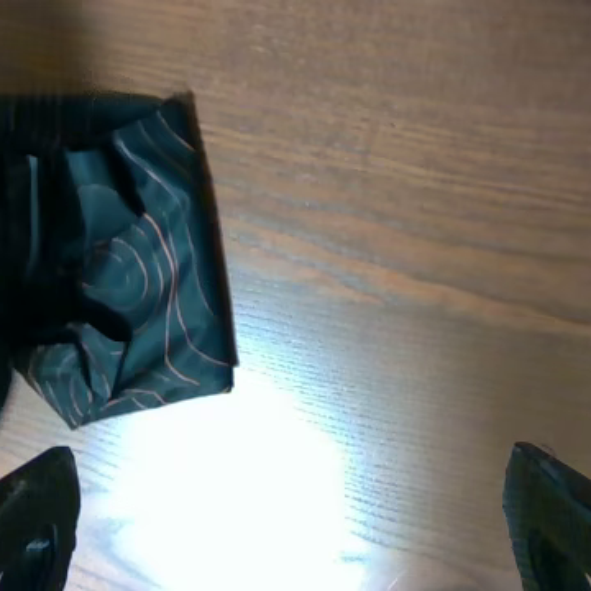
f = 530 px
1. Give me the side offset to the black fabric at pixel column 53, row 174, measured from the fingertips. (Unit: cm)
15.4 cm to the left.
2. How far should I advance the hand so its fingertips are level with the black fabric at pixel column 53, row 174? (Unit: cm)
Approximately 27.3 cm.
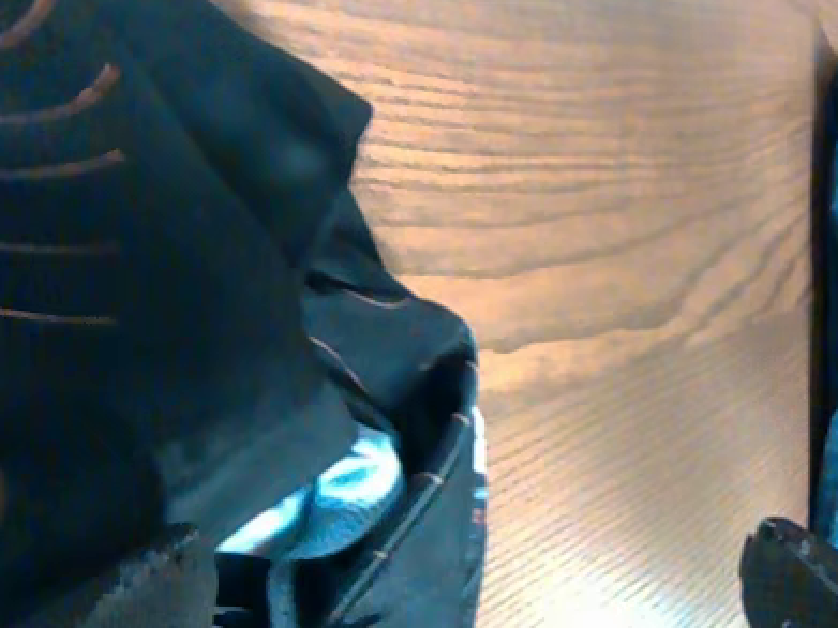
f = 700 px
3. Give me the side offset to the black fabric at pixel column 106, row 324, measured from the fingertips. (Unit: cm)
5.3 cm to the left.
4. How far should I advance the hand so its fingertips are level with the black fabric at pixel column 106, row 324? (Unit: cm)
Approximately 1.8 cm.
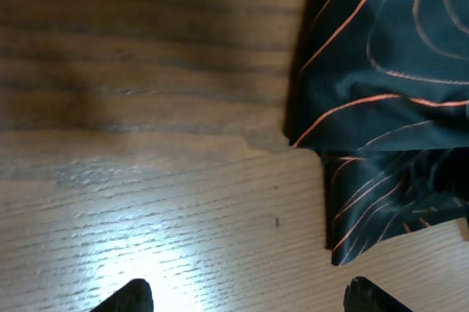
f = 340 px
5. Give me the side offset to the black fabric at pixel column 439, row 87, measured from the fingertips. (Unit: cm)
7.7 cm to the right.
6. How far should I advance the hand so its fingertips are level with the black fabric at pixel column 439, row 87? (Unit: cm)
Approximately 6.8 cm.
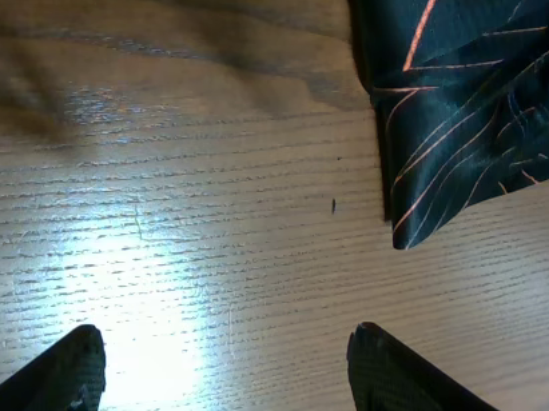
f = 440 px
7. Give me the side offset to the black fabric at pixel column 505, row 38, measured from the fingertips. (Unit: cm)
10.0 cm to the right.
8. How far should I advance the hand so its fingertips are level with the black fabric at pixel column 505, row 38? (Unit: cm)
Approximately 9.3 cm.
